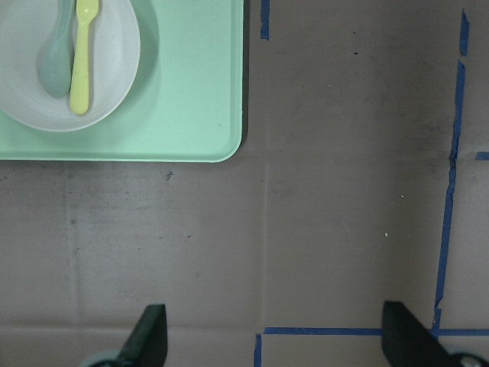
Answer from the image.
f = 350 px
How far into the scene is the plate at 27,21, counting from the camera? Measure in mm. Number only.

409

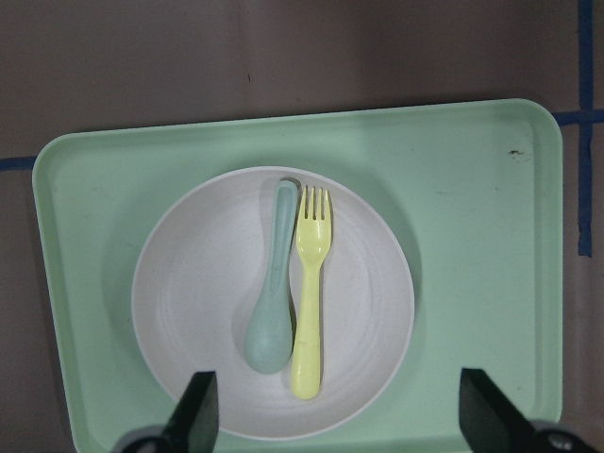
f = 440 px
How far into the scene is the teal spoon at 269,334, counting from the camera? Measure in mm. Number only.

325

